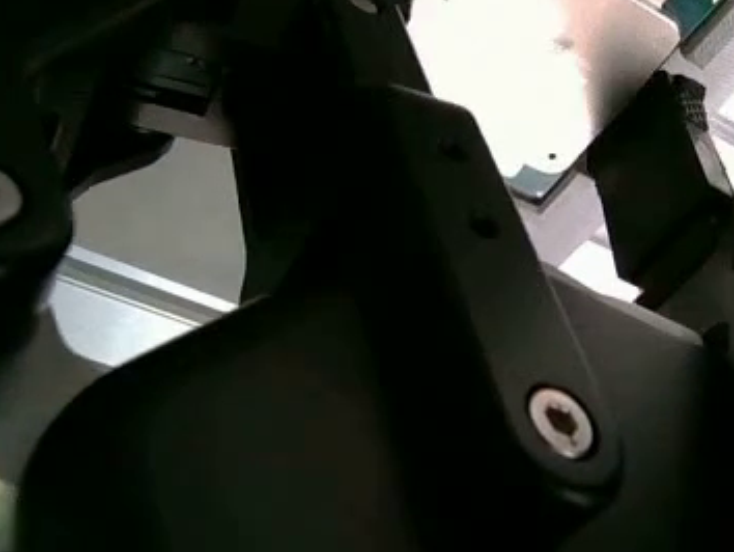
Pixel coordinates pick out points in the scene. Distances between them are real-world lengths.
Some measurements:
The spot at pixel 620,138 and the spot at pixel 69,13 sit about 105 millimetres from each other.
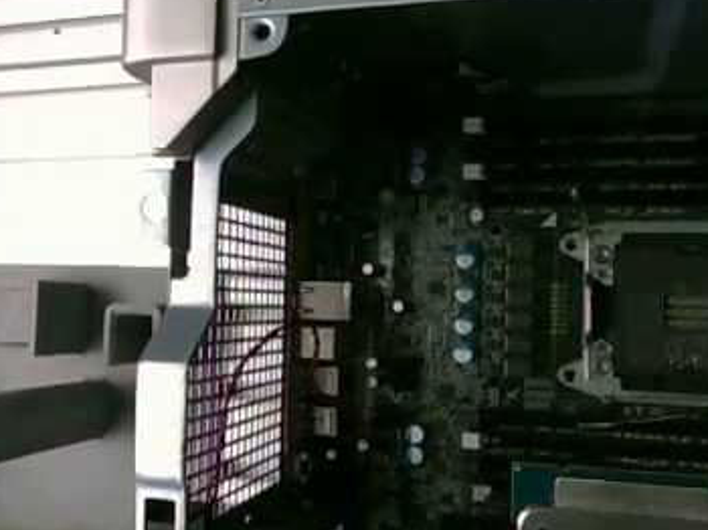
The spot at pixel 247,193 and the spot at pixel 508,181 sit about 116 millimetres from each other.
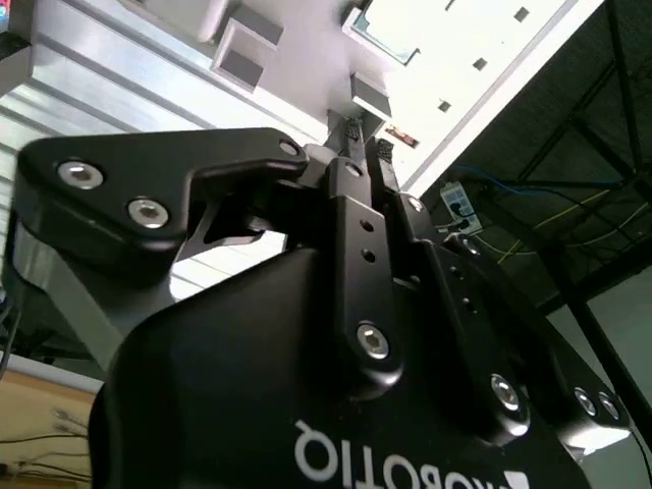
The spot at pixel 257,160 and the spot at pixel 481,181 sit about 1312 millimetres from each other.
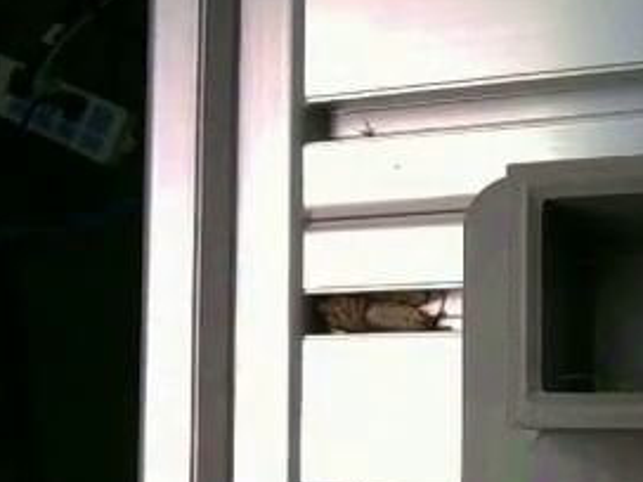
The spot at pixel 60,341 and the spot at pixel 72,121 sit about 262 millimetres from each other.
